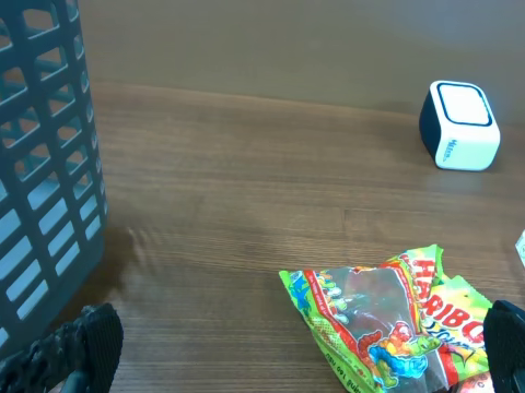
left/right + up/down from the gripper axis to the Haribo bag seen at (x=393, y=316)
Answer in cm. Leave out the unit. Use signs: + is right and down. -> [6.7, 12.5]
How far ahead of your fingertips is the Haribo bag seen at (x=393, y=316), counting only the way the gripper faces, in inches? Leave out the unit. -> 5.1
